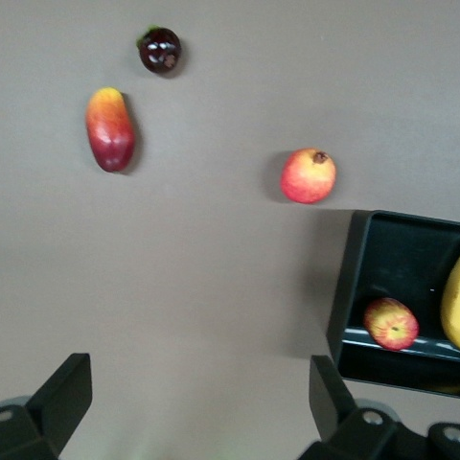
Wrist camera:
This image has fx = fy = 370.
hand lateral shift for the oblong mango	left by 15 centimeters
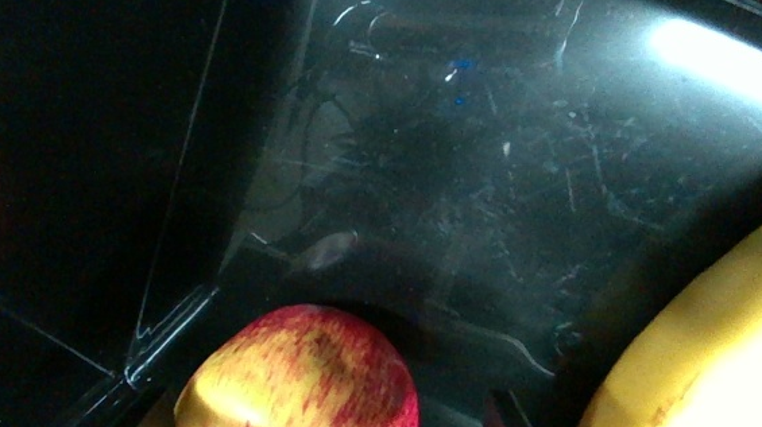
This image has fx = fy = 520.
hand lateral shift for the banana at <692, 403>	right by 10 centimeters
